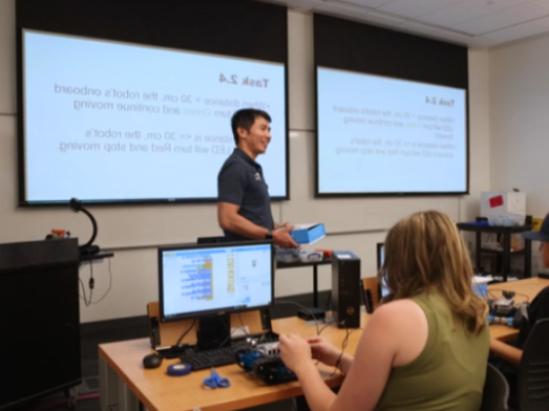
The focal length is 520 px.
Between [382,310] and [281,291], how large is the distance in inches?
157

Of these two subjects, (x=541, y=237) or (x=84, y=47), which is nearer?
(x=541, y=237)

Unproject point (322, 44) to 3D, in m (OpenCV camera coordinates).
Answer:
(0.49, -1.64, 5.27)

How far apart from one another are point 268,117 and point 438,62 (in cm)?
404

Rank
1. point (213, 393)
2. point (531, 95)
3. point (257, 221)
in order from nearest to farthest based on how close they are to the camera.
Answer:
point (213, 393)
point (257, 221)
point (531, 95)

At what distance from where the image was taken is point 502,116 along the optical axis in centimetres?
656

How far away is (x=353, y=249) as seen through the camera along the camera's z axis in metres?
5.63

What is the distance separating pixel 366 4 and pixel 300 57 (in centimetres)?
82

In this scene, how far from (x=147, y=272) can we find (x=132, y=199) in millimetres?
644

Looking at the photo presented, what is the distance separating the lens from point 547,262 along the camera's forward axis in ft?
6.60

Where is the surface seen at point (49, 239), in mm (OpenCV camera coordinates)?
(-1218, 186, 2913)

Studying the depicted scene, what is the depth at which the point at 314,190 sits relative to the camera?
5.33 m

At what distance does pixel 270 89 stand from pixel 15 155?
7.41ft

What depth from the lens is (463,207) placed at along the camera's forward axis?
6560mm

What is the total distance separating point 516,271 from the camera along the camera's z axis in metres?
6.22

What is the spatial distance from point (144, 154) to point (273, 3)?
1943 millimetres

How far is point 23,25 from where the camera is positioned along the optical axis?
3.96 metres

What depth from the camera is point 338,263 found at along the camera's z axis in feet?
7.27

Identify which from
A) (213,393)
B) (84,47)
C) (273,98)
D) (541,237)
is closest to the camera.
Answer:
(213,393)

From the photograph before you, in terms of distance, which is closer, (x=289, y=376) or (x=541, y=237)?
(x=289, y=376)

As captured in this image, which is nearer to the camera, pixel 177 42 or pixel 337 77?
pixel 177 42

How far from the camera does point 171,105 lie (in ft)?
14.9

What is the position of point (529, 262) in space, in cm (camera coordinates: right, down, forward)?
(291, 65, 576)
